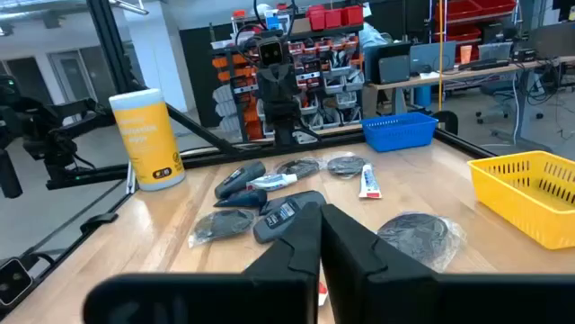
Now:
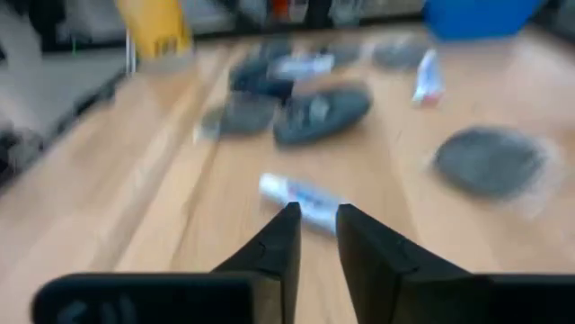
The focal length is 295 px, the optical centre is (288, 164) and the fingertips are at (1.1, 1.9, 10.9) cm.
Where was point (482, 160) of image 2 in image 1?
[408, 236]
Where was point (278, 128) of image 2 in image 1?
[257, 230]
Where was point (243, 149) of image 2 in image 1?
[230, 249]
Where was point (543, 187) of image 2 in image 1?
[448, 251]
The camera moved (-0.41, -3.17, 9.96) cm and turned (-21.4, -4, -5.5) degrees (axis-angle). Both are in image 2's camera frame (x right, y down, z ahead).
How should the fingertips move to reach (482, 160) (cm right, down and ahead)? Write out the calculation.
Match in image 1: (408, 236)
Lens distortion: small
Corrected for the turn = (408, 236) rotated by (21.4, 4, 5.5) degrees = (427, 137)
Parallax in x = 427 - 482 = -55 px
Pixels from centre = 427 - 288 = 139 px
Depth = (focal length · move right - pixels from centre · move ahead) / parallax = (295 · (-0.41) - 139 · 9.96) / (-55) = (-120.95 - 1384.44) / (-55) = -1505.39 / (-55) = 27.4 cm
Right of the camera ≈ 18.4 cm
Down from the camera ≈ -0.4 cm
Offset = (right, down, depth) - fingertips = (18.4, -0.4, 27.4) - (1.1, 1.9, 10.9) = (17.3, -2.3, 16.5) cm
If I closed now, would that point be between the fingertips? no
